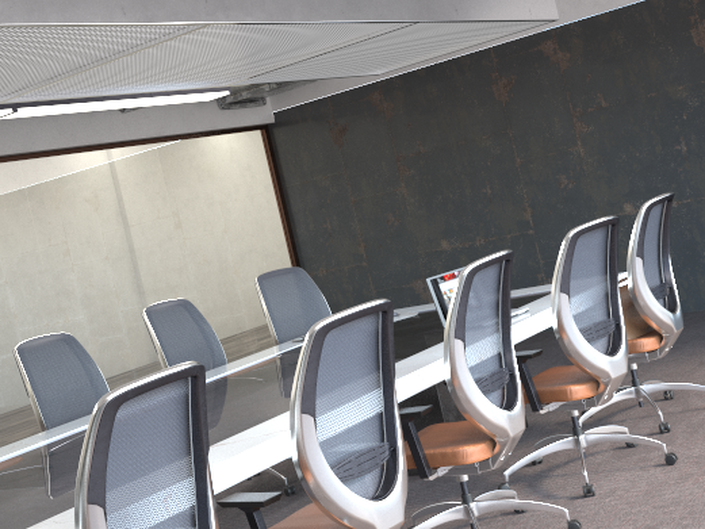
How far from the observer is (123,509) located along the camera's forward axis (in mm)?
3195

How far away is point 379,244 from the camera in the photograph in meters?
11.4

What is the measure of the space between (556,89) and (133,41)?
19.5 feet

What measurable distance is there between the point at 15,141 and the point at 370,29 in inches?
164

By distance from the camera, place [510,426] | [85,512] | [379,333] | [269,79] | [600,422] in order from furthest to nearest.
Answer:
1. [269,79]
2. [600,422]
3. [510,426]
4. [379,333]
5. [85,512]

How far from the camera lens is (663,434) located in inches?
239

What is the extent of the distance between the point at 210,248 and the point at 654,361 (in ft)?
14.7

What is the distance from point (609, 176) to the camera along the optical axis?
10.00 meters

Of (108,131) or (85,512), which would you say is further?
(108,131)

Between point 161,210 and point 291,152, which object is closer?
point 161,210

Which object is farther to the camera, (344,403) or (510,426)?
(510,426)

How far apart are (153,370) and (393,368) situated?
649cm

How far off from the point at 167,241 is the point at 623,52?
165 inches

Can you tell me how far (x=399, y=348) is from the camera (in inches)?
228

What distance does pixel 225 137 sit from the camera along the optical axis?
1139cm

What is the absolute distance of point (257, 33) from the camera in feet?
17.5

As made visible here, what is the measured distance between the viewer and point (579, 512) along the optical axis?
509 cm

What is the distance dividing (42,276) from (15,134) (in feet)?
3.69

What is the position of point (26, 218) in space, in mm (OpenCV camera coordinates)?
(-2545, -360, 9316)

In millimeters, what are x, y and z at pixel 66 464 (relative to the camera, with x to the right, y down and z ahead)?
(-1095, 766, 4616)

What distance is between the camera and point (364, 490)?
3.89m

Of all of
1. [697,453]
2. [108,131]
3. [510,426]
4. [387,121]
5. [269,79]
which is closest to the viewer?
[510,426]

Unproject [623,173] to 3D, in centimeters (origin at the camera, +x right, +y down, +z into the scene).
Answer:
(223, -75, 993)
